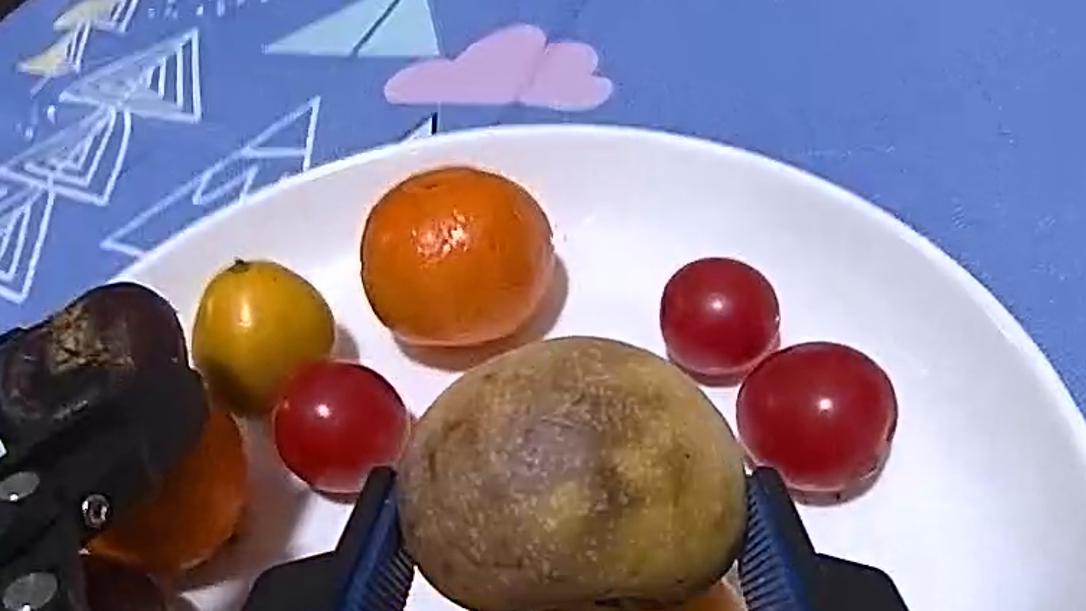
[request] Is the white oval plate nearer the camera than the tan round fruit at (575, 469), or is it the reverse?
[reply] The tan round fruit
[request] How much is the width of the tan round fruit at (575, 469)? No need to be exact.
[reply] 0.04 metres
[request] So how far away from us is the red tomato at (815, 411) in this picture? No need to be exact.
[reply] 0.17 metres
